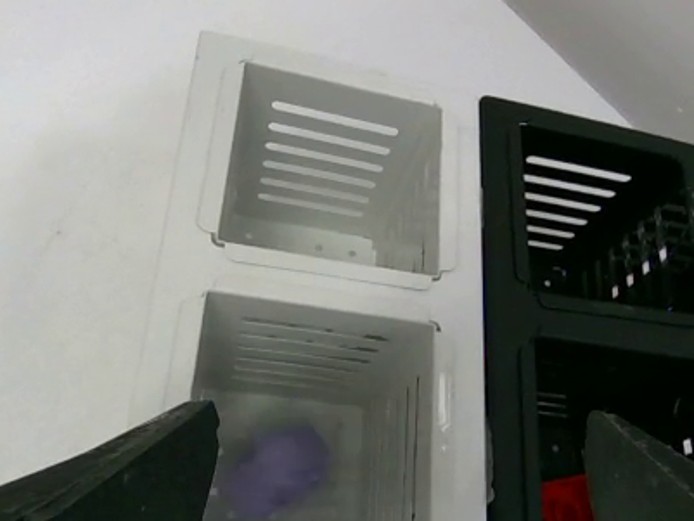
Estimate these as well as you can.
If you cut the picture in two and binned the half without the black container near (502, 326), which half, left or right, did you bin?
left
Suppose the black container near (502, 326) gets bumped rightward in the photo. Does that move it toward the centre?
no
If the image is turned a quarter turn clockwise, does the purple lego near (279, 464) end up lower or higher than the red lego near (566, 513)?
higher
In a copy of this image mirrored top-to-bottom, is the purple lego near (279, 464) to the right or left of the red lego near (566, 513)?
left
